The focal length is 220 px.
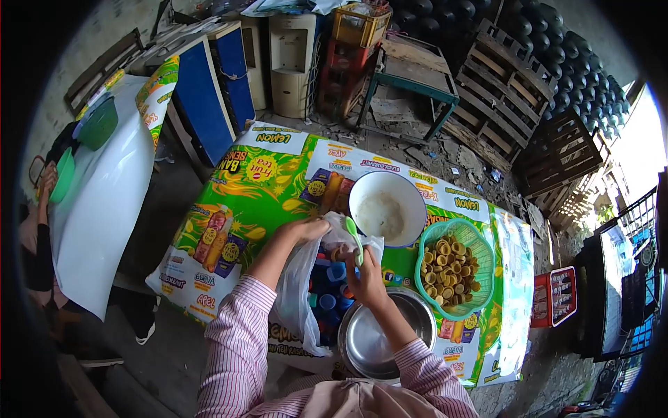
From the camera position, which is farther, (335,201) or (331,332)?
(335,201)

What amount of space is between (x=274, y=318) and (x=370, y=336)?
0.23 metres

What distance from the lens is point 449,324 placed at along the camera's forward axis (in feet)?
1.65

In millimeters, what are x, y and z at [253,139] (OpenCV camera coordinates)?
(-313, -272, 640)

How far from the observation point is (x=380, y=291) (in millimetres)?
361

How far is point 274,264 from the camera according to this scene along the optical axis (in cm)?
32.6

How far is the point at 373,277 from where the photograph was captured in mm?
352

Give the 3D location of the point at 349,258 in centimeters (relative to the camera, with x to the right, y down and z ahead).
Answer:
(0.7, 7.1, 39.1)

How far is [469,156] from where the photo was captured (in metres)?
1.87

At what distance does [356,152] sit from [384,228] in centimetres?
26.5

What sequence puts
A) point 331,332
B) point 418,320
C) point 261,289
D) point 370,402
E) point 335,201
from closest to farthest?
1. point 370,402
2. point 261,289
3. point 331,332
4. point 418,320
5. point 335,201

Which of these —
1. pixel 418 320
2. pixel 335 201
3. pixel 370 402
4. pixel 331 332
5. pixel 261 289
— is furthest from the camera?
pixel 335 201

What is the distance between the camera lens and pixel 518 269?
0.60 meters

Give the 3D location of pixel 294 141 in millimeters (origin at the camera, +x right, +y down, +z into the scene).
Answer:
(-170, -256, 658)

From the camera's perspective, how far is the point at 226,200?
1.788 feet

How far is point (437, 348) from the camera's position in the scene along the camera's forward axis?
18.69 inches

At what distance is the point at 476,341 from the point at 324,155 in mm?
752

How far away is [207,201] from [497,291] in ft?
3.21

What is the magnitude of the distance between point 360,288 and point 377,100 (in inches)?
83.16

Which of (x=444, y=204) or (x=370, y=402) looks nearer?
(x=370, y=402)

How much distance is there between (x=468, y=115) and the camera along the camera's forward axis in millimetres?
1744

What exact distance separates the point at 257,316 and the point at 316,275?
17.5 cm

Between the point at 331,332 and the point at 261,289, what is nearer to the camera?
the point at 261,289
